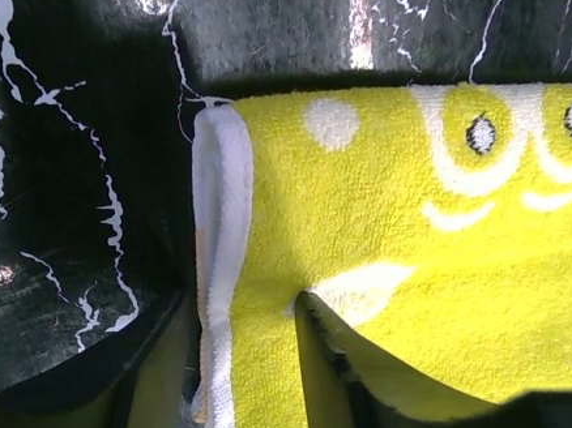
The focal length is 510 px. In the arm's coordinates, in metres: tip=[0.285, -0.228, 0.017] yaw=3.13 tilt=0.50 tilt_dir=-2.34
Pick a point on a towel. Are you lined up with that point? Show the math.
Towel: pixel (474, 225)
Spot straight below the gripper: (239, 305)
Error right in the image ~ 0.066 m
Error up in the image ~ 0.024 m
Image right, in the arm's axes = (cos(yaw), sin(yaw)) = (cos(3.13), sin(3.13)) = (-1.000, 0.012)
Image up, in the arm's axes = (-sin(yaw), cos(yaw)) = (-0.012, -1.000)
Move = error right * image right + error up * image up = 0.066 * (-1.000, 0.012) + 0.024 * (-0.012, -1.000) = (-0.066, -0.023) m
New position = tip + move = (0.285, -0.228) + (-0.066, -0.023) = (0.219, -0.251) m
Length of the move = sqrt((-0.066)**2 + (-0.023)**2) = 0.070 m
Lined up (within 0.02 m)? 0.070 >= 0.02, so no
